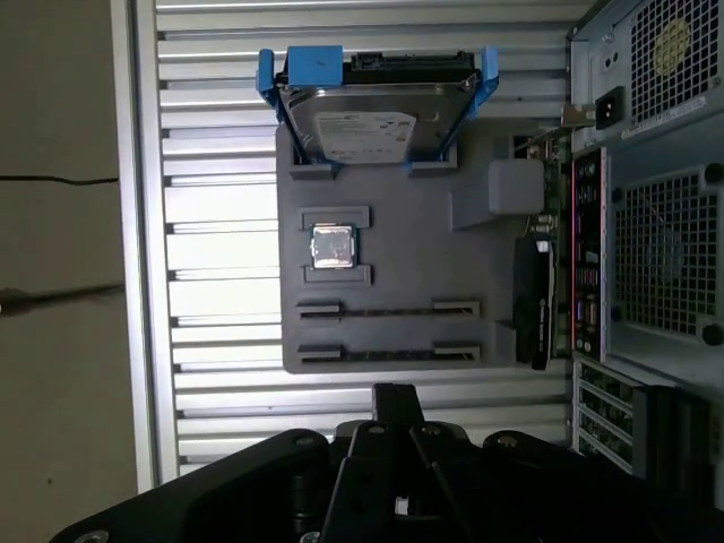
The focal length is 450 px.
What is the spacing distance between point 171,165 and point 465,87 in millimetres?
256

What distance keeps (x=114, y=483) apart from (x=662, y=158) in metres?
1.40

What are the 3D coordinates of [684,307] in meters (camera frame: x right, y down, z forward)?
(0.179, 0.017, 0.246)

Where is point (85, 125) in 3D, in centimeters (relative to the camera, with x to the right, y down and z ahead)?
(-71.6, -39.2, 114.1)

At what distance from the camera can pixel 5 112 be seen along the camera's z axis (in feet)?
3.75

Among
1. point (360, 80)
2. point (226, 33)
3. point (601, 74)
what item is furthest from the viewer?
point (226, 33)

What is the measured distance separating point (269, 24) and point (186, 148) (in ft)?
0.41

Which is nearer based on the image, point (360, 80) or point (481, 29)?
point (360, 80)

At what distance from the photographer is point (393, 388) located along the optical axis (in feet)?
0.54

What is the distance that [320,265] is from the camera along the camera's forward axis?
354mm

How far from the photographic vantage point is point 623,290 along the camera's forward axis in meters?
0.30

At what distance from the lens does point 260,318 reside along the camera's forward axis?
1.233ft

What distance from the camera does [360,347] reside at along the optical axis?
369mm

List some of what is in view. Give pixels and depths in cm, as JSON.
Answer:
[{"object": "hard drive", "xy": [373, 126], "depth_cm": 26.6}, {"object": "CPU chip", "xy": [334, 244], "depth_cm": 35.4}, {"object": "grey parts tray", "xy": [487, 242], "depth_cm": 36.7}, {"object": "ram", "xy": [390, 354], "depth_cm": 36.9}]

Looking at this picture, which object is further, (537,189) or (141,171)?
(141,171)

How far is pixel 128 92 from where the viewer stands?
362 millimetres

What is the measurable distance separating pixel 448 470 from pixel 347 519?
0.03m

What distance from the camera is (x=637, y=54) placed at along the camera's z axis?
29.7 centimetres
